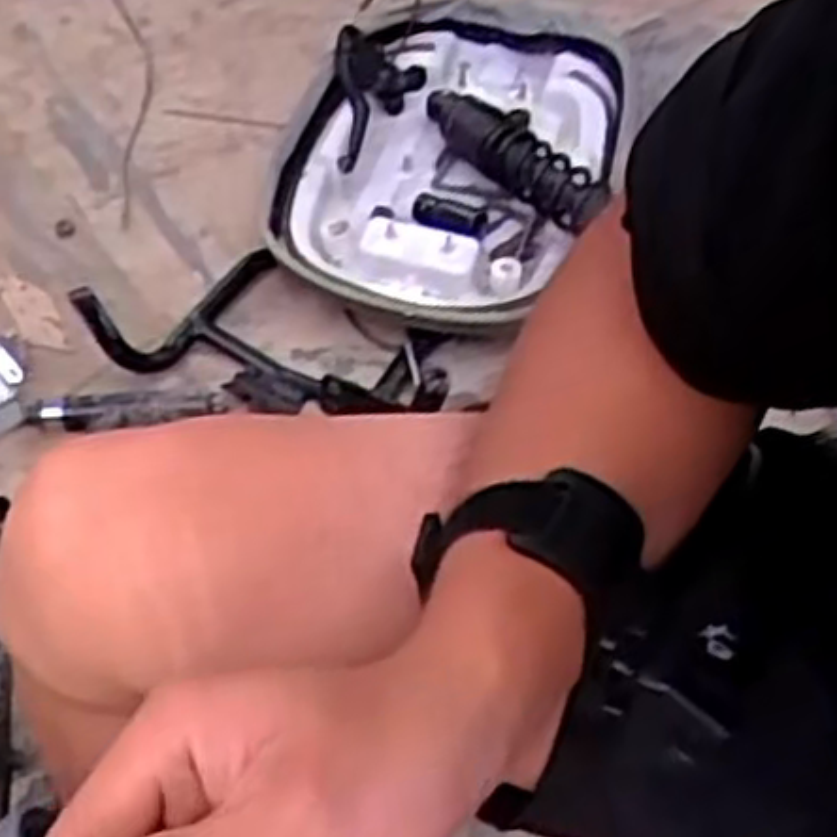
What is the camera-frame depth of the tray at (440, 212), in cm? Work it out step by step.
Edges: (275, 167), (614, 167)
Physical span parallel to the image plane ≈ 29.3 cm
Span in pixels = 614 − 275 = 339 px
Focal length ≈ 1310 px
Distance = focal length × physical span / span in pixels = 1310 × 29.3 / 339 = 113.2 cm
